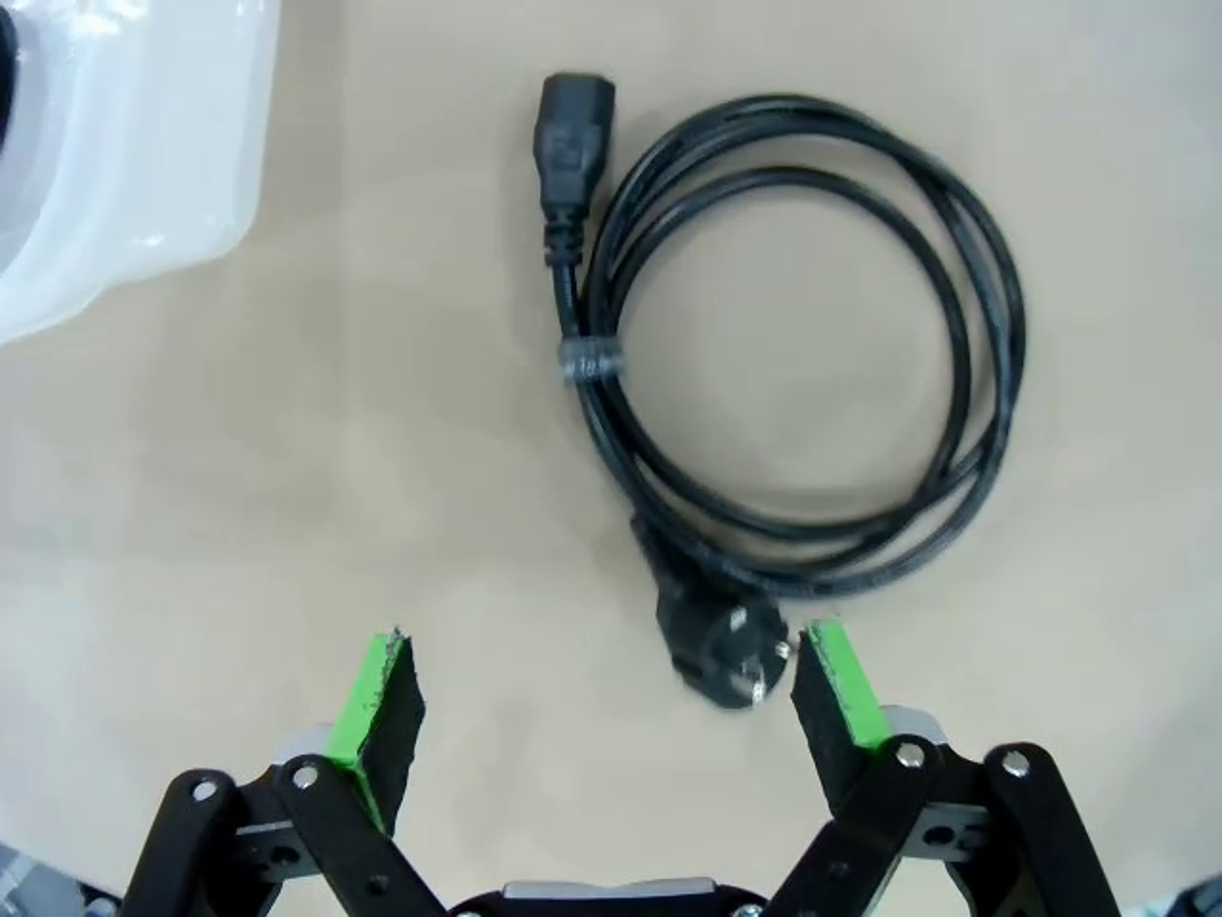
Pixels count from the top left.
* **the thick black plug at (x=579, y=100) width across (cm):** 1.9
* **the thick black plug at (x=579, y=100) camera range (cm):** 18.8
